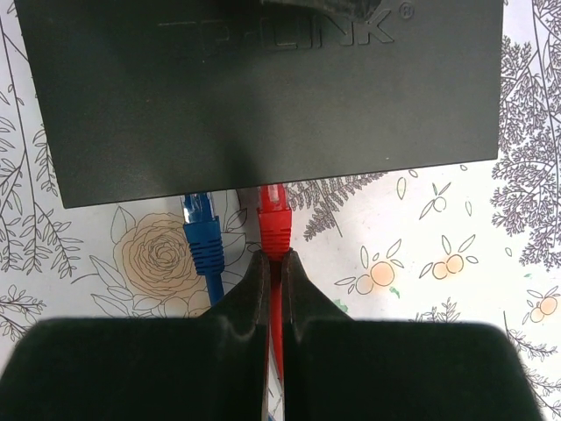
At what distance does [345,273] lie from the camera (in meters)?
0.159

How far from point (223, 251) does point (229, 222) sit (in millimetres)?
13

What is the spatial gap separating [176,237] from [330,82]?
0.287 feet

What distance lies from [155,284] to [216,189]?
59mm

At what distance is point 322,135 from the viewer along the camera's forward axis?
118 millimetres

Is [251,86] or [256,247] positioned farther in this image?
[256,247]

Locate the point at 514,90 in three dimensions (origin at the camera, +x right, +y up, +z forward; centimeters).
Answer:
(10.4, 5.5, 15.1)

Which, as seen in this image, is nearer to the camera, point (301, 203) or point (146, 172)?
point (146, 172)

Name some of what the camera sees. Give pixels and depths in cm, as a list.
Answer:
- switch [263, 96]: 11.3 cm
- red plug [274, 219]: 13.5 cm
- blue plug [202, 232]: 13.4 cm

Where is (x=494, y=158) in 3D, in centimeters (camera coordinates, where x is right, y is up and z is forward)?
(8.0, 2.1, 12.8)

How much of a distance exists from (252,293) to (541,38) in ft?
0.540

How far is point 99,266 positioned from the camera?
0.145 metres

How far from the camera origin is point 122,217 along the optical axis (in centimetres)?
14.2

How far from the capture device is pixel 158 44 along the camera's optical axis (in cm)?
10.7

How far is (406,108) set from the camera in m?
0.118

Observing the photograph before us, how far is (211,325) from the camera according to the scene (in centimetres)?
3.5

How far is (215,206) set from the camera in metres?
0.146

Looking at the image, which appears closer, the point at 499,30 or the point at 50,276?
the point at 499,30
